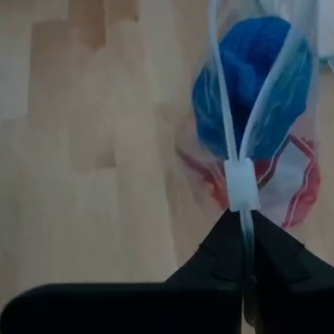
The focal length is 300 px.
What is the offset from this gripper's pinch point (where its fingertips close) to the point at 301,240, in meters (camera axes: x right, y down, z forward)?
(0.092, 0.047, 0.146)

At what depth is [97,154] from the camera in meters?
0.31

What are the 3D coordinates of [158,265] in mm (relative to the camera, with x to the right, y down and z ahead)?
(-6, 83, 257)

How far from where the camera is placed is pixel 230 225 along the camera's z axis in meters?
0.09

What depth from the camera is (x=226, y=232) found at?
81mm

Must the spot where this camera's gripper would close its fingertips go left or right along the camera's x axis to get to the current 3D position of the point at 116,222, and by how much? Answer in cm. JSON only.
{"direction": "left", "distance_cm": 7.1}

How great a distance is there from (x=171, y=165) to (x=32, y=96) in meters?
0.17

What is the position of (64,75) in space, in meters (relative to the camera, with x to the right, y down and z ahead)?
(-0.111, -0.101, 0.352)

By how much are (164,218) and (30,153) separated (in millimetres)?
148

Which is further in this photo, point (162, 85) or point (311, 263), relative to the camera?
point (162, 85)

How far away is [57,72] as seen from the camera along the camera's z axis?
35.5 cm

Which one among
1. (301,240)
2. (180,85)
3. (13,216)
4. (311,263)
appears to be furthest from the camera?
(180,85)

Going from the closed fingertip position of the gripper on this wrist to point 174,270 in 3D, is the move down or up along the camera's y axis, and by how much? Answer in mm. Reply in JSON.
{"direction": "down", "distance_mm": 68}

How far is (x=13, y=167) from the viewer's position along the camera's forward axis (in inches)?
12.18

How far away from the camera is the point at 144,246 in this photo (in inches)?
10.44

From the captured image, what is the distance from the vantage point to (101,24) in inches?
15.05

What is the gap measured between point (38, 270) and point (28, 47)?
254 millimetres

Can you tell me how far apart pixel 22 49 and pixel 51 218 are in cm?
21.1

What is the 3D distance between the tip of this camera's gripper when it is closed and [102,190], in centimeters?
20.3

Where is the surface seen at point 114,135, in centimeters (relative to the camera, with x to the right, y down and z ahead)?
(-5.1, -3.2, 31.5)

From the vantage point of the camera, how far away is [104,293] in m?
0.04

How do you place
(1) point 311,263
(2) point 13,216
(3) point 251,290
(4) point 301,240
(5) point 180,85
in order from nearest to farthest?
(1) point 311,263
(3) point 251,290
(4) point 301,240
(2) point 13,216
(5) point 180,85

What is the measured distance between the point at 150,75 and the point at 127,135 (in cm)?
7.9

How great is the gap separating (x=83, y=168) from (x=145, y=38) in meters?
0.18

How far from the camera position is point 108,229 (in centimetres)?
27.5

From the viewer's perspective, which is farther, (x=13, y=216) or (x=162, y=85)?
(x=162, y=85)
